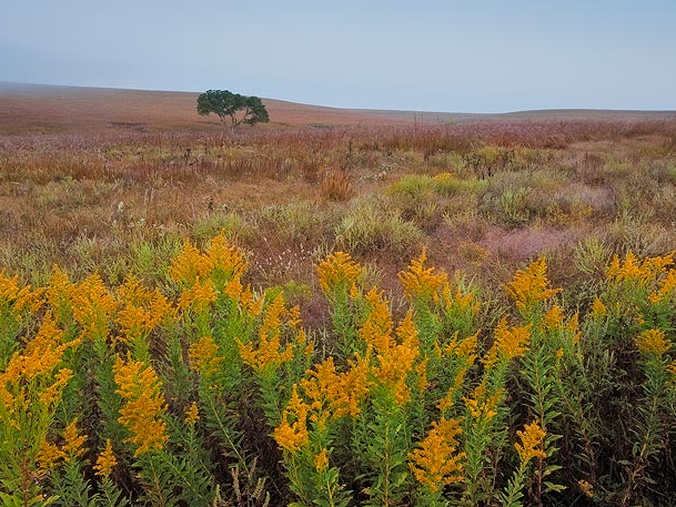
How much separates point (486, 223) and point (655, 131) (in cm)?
1585

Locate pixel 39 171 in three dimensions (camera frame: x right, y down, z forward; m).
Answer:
(-5.83, -1.61, 9.36)

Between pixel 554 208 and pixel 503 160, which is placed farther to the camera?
pixel 503 160

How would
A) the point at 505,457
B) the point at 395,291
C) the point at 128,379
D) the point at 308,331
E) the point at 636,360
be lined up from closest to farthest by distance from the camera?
the point at 128,379, the point at 505,457, the point at 636,360, the point at 308,331, the point at 395,291

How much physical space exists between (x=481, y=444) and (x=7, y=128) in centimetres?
4413

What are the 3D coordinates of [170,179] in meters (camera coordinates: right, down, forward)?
(-3.00, -1.33, 8.55)

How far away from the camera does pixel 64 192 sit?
24.6ft

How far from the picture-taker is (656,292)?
8.01 ft

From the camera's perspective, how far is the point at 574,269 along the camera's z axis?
147 inches

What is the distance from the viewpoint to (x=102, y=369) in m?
1.81

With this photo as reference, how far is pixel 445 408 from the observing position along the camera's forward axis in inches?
60.8

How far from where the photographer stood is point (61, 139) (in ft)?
65.8

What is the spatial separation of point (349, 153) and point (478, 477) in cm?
1096

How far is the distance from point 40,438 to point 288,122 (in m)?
63.7

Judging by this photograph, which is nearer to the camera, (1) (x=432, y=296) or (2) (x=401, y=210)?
(1) (x=432, y=296)

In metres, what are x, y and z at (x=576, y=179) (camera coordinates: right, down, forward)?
(4.06, -1.26, 8.03)

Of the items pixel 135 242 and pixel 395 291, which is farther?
pixel 135 242

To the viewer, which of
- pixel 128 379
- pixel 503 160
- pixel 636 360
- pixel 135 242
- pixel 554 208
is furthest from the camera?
pixel 503 160

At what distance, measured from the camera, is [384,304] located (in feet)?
6.43

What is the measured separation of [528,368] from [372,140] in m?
13.7

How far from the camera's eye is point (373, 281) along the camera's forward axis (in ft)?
12.1

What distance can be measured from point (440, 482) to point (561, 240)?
3637mm

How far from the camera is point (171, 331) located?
1.98 m
